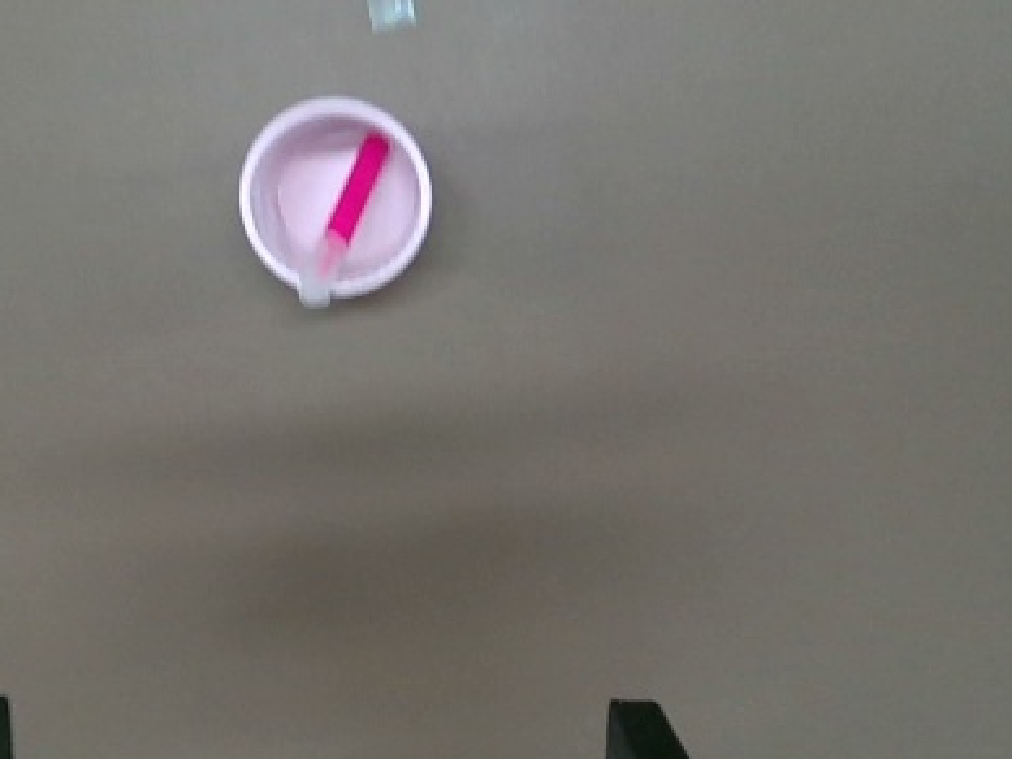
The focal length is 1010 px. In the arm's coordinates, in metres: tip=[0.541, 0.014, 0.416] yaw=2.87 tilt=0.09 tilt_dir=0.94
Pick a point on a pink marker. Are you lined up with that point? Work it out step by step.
Pink marker: pixel (373, 154)
Going straight down, the gripper lands at: (383, 324)
Offset right in the image ≈ -0.002 m
Offset up in the image ≈ 0.094 m
Image right, in the arm's axes = (cos(yaw), sin(yaw)) = (cos(2.87), sin(2.87)) = (-0.963, 0.268)
Image up, in the arm's axes = (-sin(yaw), cos(yaw)) = (-0.268, -0.963)
Move = offset right × image right + offset up × image up = -0.002 × (-0.963, 0.268) + 0.094 × (-0.268, -0.963) = (-0.023, -0.091) m
Goal = tip + move = (0.541, 0.014) + (-0.023, -0.091) = (0.518, -0.077) m
Length of the move = √((-0.023)² + (-0.091)²) = 0.094 m
Lined up (within 0.02 m)? 0.094 ≥ 0.02, so no
